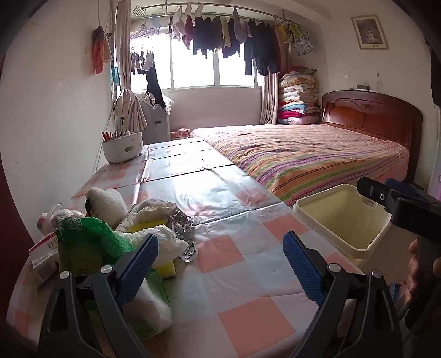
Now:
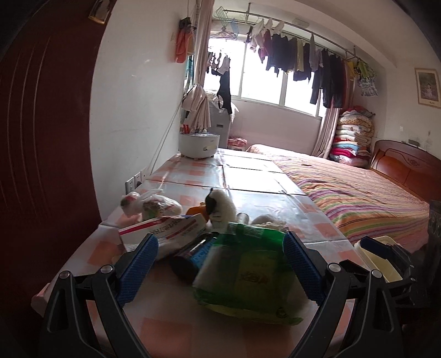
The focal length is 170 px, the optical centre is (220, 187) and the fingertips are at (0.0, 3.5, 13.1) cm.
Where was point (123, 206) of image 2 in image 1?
[39, 228]
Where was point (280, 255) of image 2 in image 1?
[101, 246]
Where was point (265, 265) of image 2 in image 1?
[90, 261]
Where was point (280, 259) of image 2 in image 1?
[103, 251]
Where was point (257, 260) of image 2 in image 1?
[83, 256]
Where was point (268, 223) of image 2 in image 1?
[142, 209]
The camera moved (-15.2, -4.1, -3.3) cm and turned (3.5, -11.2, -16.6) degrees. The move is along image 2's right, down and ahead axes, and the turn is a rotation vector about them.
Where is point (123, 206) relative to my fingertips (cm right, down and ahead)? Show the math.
In image 1: (39, 228)
Lens distortion: too large to triangulate
Depth by eye ≈ 28.2 cm
Right of the camera ≈ -18.3 cm
Down from the camera ≈ 3.6 cm
Offset = (right, down, depth) − fingertips = (-18.3, 3.6, 28.2) − (0.0, 3.5, 13.1) = (-18.3, 0.1, 15.1) cm
Would the fingertips close on that exact spot? no
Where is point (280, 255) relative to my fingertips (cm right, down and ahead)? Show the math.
In image 1: (101, 246)
Lens distortion: too large to triangulate
Depth by eye ≈ 15.9 cm
Right of the camera ≈ 6.3 cm
Down from the camera ≈ 7.1 cm
Offset = (right, down, depth) − fingertips = (6.3, 7.1, 15.9) − (0.0, 3.5, 13.1) = (6.3, 3.6, 2.8) cm
Would the fingertips close on that exact spot? no
